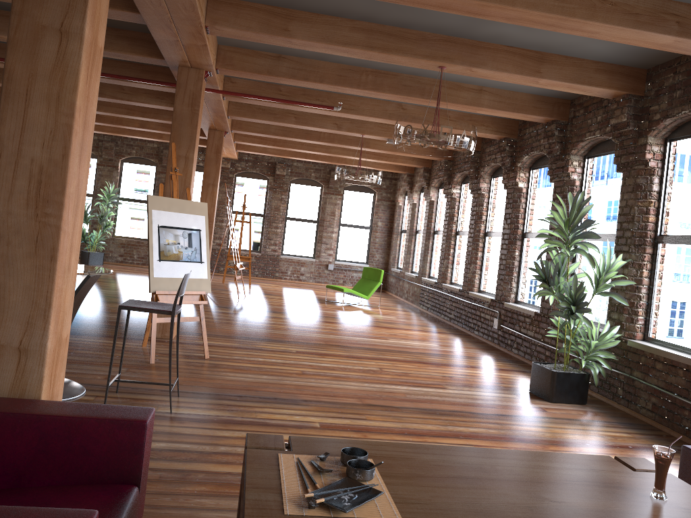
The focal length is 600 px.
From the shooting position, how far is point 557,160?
7531 millimetres

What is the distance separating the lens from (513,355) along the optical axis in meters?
8.26

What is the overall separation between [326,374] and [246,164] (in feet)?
35.5

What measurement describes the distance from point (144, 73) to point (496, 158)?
17.9 ft

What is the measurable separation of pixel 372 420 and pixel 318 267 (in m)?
11.8

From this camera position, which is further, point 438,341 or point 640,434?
point 438,341

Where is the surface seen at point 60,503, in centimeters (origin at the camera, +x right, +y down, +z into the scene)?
(-97, 92, 203)

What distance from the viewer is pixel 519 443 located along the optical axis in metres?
4.42

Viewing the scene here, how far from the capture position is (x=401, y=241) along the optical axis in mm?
15974

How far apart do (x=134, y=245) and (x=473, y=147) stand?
12.0 meters

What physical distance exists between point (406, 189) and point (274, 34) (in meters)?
9.75

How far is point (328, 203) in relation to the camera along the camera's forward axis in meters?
16.3

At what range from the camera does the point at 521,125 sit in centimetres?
882

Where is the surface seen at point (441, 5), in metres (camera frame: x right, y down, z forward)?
(0.70, -1.64, 4.35)

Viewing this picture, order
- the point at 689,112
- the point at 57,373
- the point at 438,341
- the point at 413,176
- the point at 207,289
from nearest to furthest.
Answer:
the point at 57,373, the point at 689,112, the point at 207,289, the point at 438,341, the point at 413,176

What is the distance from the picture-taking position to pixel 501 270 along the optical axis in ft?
29.6

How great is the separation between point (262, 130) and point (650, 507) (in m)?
9.95

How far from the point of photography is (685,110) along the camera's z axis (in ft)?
17.6

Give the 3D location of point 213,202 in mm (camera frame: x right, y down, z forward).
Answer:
(-2454, -534, 11118)

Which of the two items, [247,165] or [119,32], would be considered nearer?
[119,32]

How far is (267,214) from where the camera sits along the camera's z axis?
16.1 meters

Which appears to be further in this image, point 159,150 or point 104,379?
point 159,150

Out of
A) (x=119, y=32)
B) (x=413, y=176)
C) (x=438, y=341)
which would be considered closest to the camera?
(x=119, y=32)
